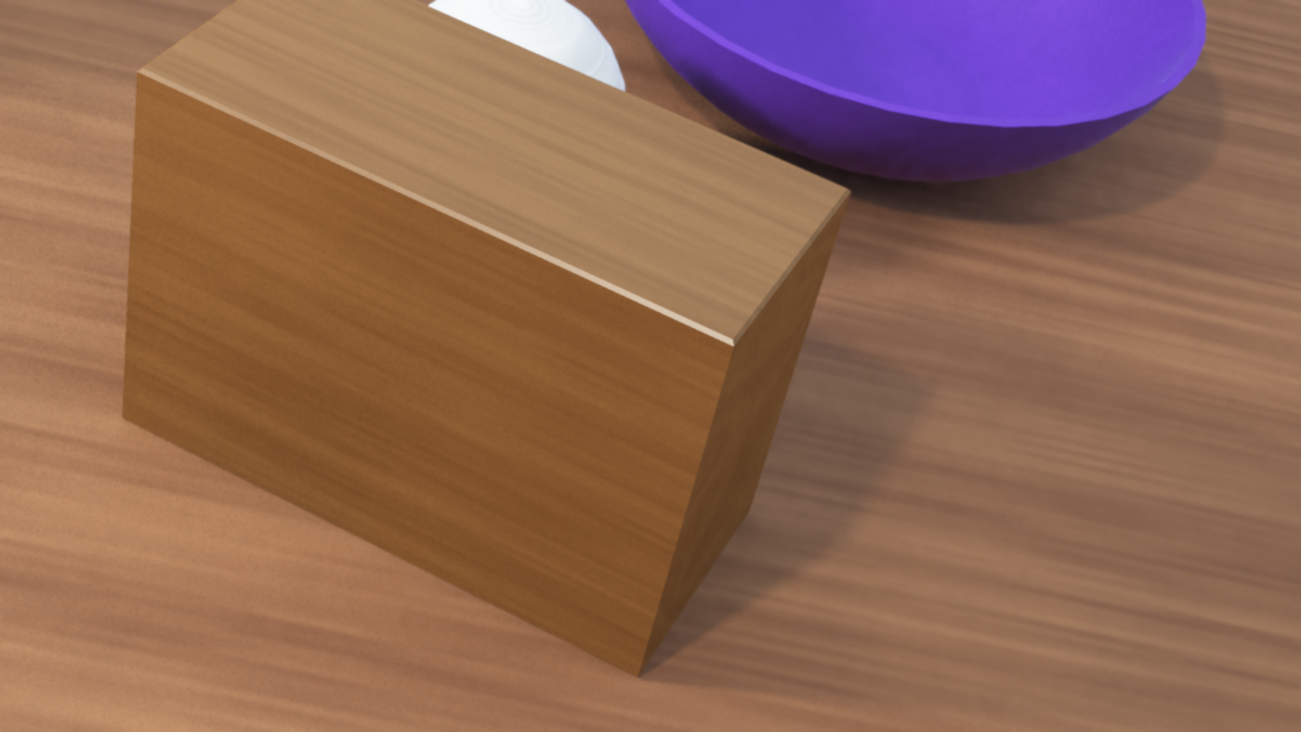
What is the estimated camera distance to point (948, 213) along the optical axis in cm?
53.5

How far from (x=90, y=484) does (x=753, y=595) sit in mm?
131

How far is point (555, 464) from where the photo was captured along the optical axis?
0.38 metres

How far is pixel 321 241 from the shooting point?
373 mm

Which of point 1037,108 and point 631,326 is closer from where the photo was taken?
point 631,326

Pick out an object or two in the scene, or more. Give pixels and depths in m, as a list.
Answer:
- block [466,304]: 0.366 m

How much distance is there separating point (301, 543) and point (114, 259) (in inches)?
3.60

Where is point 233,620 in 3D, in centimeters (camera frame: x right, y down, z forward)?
(-7.7, 4.7, 39.2)

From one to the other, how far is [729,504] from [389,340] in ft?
0.25

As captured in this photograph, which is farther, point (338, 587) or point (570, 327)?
point (338, 587)

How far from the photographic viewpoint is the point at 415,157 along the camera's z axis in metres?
0.37

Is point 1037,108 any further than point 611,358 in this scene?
Yes

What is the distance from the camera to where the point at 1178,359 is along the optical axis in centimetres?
50.8

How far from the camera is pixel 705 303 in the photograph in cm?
35.2

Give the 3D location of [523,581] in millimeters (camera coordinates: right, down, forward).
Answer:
(-24, 40, 399)

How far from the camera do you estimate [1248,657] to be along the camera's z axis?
436 millimetres

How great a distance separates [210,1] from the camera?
1.780 feet

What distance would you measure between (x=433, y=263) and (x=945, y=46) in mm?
263
